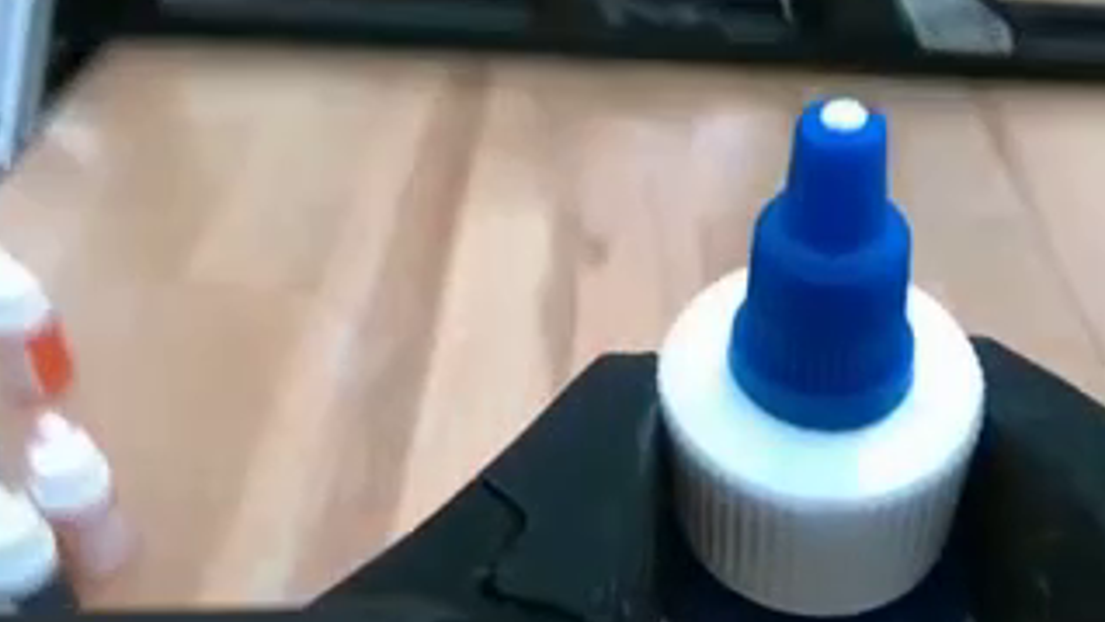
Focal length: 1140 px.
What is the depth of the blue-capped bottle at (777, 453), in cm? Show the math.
Physical size ≈ 2.3 cm
Opposite edges: (673, 451), (969, 459)
Size in the image = √((969 - 673)² + (459 - 451)²) = 296 px
Depth = focal length · physical size / size in the image = 1140 · 2.3 / 296 = 8.9 cm
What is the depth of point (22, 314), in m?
0.329
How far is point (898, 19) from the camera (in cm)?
56.7
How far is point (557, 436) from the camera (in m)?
0.083
